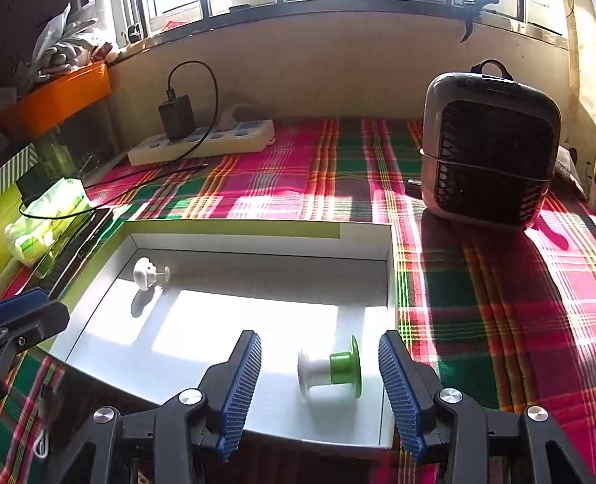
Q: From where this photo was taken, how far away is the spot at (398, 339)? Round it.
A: 10 centimetres
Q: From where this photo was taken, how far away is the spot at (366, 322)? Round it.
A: 19 centimetres
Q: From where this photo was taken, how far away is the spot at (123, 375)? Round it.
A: 17 centimetres
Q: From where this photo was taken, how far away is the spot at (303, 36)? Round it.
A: 43 centimetres
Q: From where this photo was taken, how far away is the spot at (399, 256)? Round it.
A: 23 centimetres
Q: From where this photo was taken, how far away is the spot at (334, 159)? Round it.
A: 38 centimetres
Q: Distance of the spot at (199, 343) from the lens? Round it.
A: 19 centimetres
